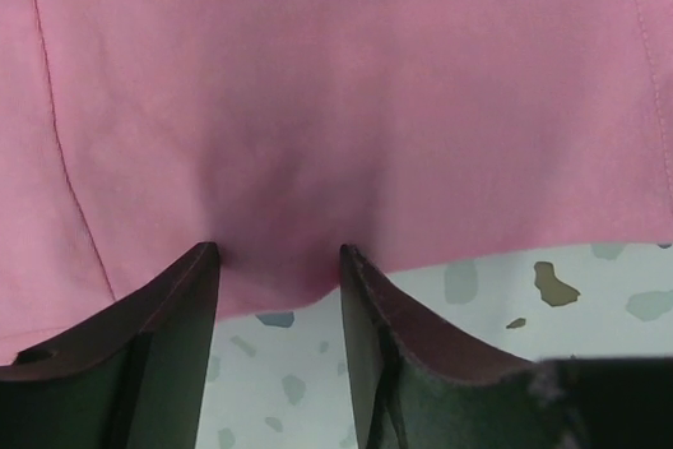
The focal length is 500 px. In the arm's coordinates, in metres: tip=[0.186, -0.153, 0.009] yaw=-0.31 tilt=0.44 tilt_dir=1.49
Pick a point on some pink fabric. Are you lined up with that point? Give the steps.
Pink fabric: pixel (422, 61)
Spot straight below the gripper: (279, 247)
Offset right in the picture ≈ 0.037 m
Offset up in the picture ≈ 0.057 m
Picture right, in the arm's axes = (cos(yaw), sin(yaw)) = (cos(-0.31), sin(-0.31)) = (0.952, -0.305)
Picture up, in the arm's axes = (-sin(yaw), cos(yaw)) = (0.305, 0.952)
Move = offset right × picture right + offset up × picture up = 0.037 × (0.952, -0.305) + 0.057 × (0.305, 0.952) = (0.053, 0.043) m
New position = tip + move = (0.186, -0.153) + (0.053, 0.043) = (0.239, -0.110) m
Length of the move = √(0.053² + 0.043²) = 0.068 m
Lined up (within 0.02 m)? 0.068 ≥ 0.02, so no
